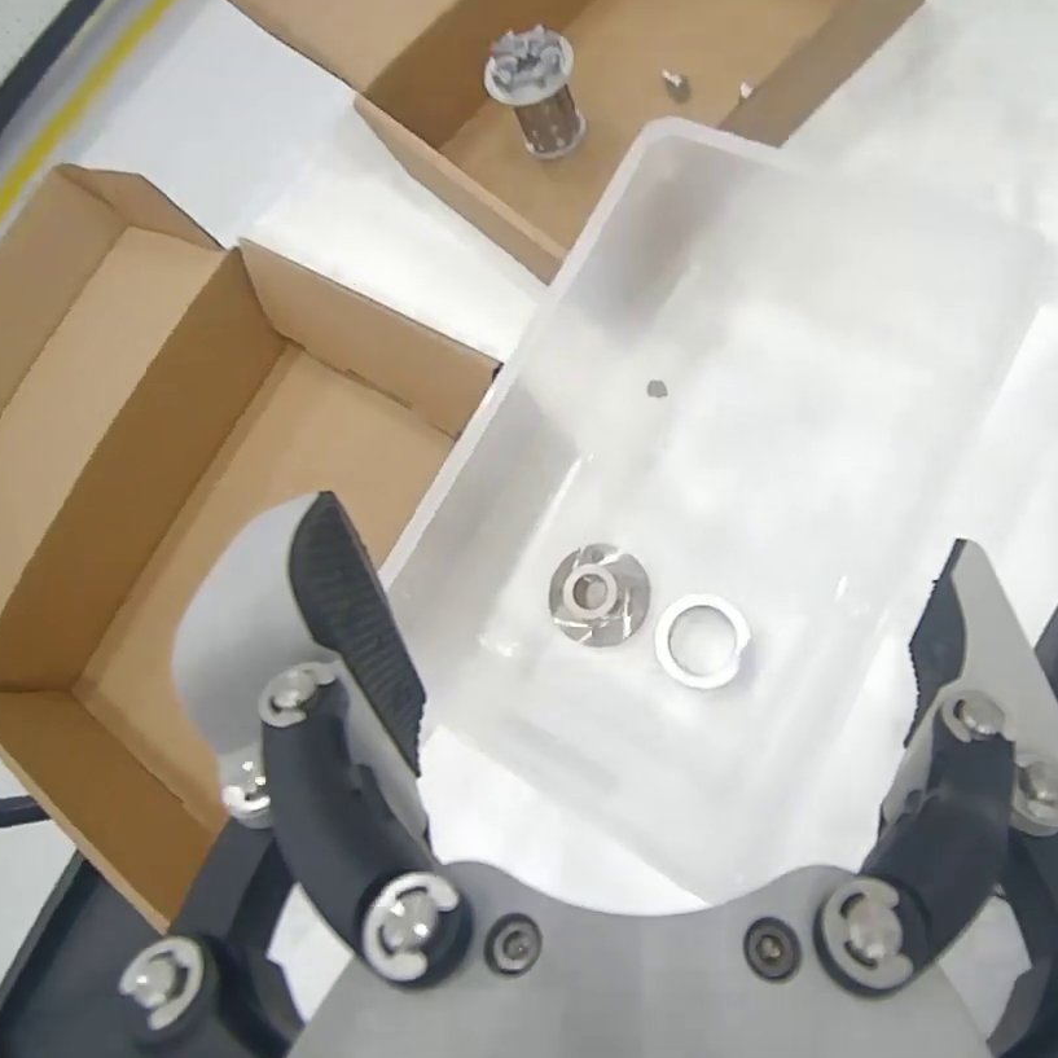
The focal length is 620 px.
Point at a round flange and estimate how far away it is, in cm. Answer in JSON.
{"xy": [597, 591], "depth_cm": 34.3}
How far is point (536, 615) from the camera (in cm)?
35.2
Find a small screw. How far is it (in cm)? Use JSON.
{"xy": [769, 942], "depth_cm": 6.1}
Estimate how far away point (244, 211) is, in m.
1.150
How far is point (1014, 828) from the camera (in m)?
0.080
